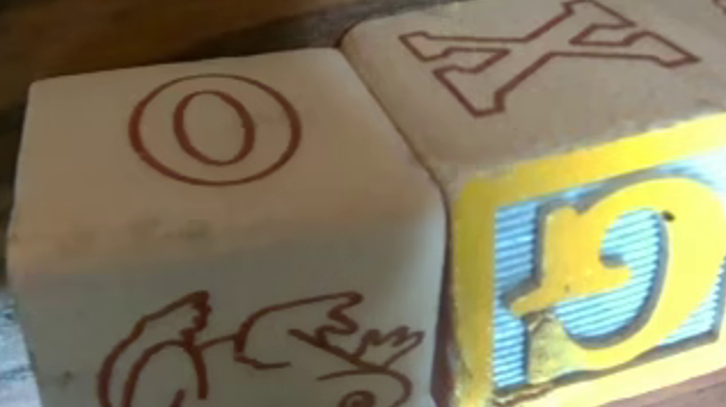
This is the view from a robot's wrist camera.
Let me check the distance from pixel x=521, y=373 to pixel x=495, y=19. In centimeters, please.
3.4
does pixel x=49, y=129 sit further than 9 centimetres away from the lens
(Y/N)
N
Guess how far pixel x=603, y=1 is from the lens. In centimeters, please.
7.6
From this vantage point, how far off is pixel x=521, y=373? In centimeters, please.
6.6
how about pixel x=482, y=10, is it farther than 20 centimetres from the camera
(Y/N)
N
What's the distance from my viewpoint to pixel x=440, y=376? In centimeters, please.
6.6
What's the straight distance from pixel x=482, y=10 over to pixel x=440, y=376? In centimeters, please.
3.6
Camera-to-pixel x=688, y=362 range? In centimeters, please.
7.2
